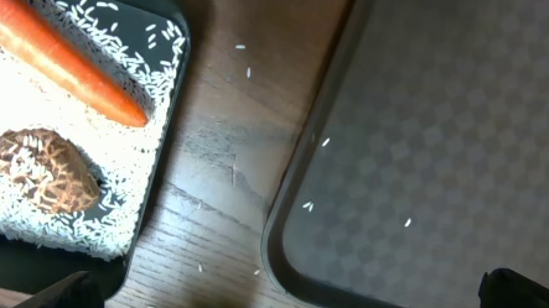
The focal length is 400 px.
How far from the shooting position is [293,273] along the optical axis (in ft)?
0.957

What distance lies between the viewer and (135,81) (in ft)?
0.833

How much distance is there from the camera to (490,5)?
257 millimetres

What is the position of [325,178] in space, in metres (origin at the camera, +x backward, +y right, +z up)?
(-0.277, 0.035, -0.017)

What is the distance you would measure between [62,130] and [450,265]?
0.286m

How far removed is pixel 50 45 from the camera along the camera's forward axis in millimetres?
231

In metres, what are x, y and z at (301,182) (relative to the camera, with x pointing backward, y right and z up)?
(-0.277, 0.019, -0.019)

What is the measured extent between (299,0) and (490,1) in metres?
0.127

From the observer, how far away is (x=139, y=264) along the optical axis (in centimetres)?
28.4

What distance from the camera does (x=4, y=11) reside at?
0.724 feet

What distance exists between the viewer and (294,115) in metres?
0.267

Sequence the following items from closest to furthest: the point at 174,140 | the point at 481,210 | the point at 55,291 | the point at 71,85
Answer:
the point at 55,291 → the point at 71,85 → the point at 174,140 → the point at 481,210

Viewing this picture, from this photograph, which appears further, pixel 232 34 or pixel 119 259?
pixel 119 259

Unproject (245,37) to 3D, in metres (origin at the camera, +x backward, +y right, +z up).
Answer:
(-0.254, -0.018, 0.073)

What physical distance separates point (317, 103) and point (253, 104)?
0.042 metres

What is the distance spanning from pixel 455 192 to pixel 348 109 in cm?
10.1

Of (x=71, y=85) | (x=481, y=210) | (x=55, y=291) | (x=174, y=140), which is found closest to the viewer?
(x=55, y=291)

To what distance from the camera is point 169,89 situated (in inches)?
10.10

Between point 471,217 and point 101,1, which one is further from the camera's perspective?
point 471,217

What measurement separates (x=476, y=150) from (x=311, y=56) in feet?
0.444

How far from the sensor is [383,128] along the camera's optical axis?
0.271m

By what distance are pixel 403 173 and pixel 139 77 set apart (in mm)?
187
